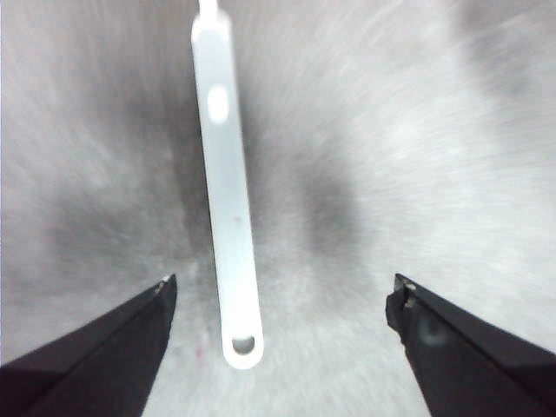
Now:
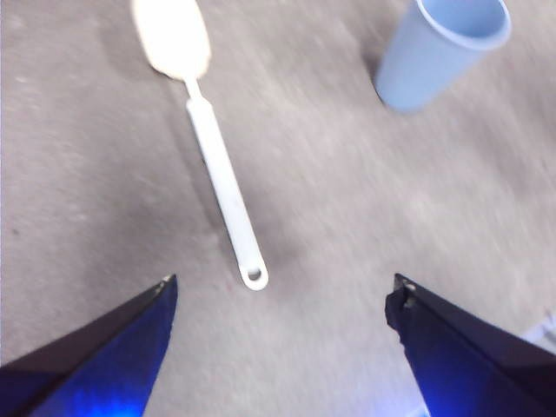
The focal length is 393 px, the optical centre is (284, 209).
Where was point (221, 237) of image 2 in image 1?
[204, 267]
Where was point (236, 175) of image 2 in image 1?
[249, 167]
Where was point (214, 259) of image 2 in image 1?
[183, 303]
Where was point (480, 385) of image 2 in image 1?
on the gripper
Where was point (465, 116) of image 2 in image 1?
out of view
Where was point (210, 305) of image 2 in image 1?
[161, 381]
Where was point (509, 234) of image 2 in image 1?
out of view
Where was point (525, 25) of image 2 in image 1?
out of view
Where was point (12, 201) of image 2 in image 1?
out of view
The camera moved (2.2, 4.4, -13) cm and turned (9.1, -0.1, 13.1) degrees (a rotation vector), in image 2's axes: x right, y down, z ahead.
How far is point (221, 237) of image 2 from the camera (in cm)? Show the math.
Same point in image 1: (204, 267)
Lens distortion: small
With the camera's turn undone = (204, 267) rotated by (-9.1, 0.1, -13.1) degrees = (225, 350)
Shift in y = 350 - 237 = 113 px
Pixels from centre = 350 - 209 = 141 px
Depth = (focal length · move down - pixels from centre · move ahead) / shift = (393 · 4.4 - 141 · (-13)) / 113 = (1729.2 - (-1833)) / 113 = 3562.2 / 113 = 31.5 cm
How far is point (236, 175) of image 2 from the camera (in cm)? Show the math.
Same point in image 1: (249, 167)
Lens distortion: small
With the camera's turn undone = (249, 167) rotated by (-9.1, 0.1, -13.1) degrees = (248, 238)
Shift in y = 238 - 175 = 63 px
Pixels from centre = 238 - 209 = 29 px
Depth = (focal length · move down - pixels from centre · move ahead) / shift = (393 · 4.4 - 29 · (-13)) / 63 = (1729.2 - (-377)) / 63 = 2106.2 / 63 = 33.4 cm
